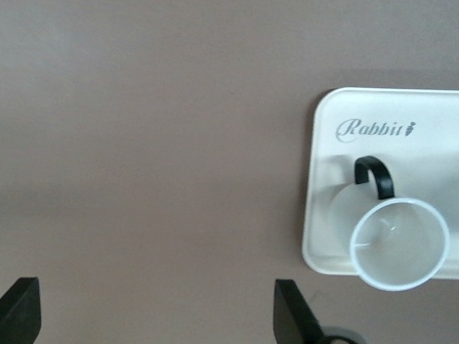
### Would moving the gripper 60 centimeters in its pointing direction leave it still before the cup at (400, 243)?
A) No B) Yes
A

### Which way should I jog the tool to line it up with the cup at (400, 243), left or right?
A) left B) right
B

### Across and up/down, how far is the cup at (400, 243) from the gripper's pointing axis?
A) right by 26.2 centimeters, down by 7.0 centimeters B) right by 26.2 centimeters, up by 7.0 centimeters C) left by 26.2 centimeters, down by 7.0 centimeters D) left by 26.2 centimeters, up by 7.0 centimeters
A

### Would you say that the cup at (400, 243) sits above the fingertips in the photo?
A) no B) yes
B

